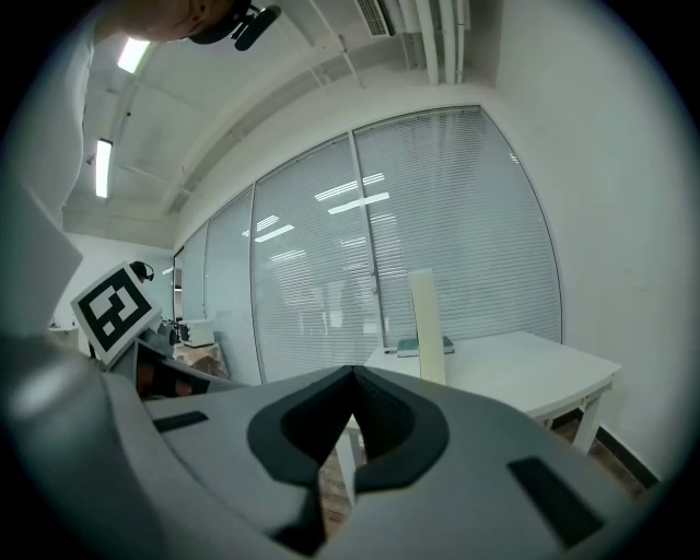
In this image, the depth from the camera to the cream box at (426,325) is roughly 36 cm.
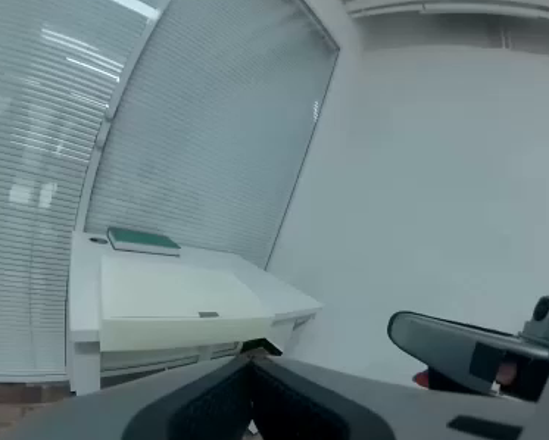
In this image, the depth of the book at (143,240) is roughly 74 cm.
